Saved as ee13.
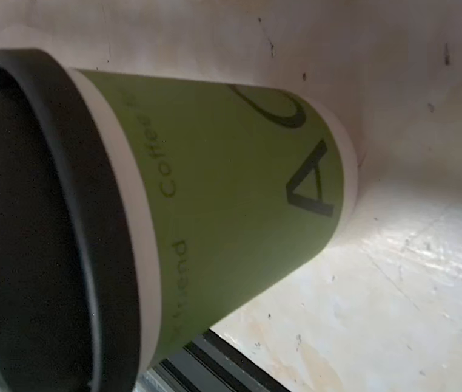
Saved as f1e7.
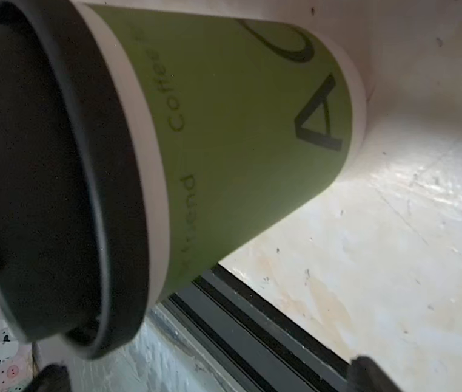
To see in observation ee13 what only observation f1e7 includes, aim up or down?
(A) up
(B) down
B
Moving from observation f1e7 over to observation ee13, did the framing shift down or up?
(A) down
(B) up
B
